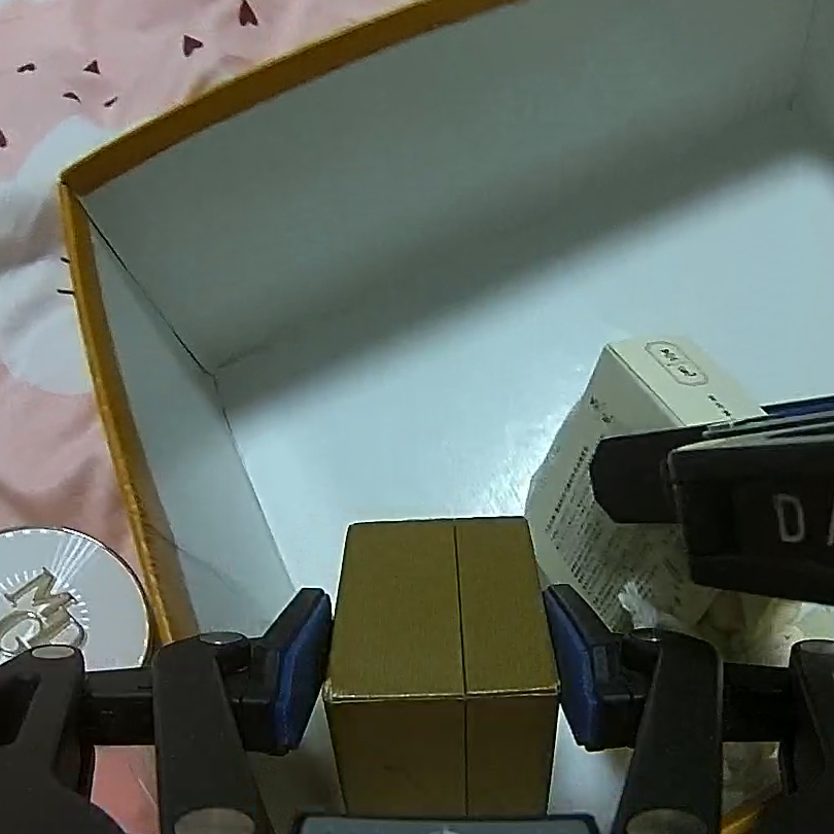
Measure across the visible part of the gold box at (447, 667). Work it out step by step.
Real span ≈ 3.8 cm
Endpoints: (328, 669), (554, 666)
Apparent span = √((554 − 328)² + (669 − 666)²) = 226 px
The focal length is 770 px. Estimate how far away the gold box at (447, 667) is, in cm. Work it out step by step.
Distance = focal length × real span ÷ apparent span = 770 × 3.8 ÷ 226 = 12.9 cm
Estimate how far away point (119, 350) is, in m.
0.18
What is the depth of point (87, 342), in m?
0.17
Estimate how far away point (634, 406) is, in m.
0.15
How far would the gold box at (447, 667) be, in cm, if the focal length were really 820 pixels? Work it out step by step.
Distance = focal length × real span ÷ apparent span = 820 × 3.8 ÷ 226 = 13.8 cm
